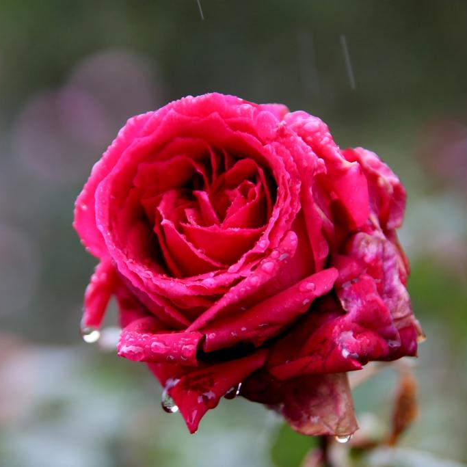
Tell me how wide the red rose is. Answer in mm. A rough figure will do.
80 millimetres
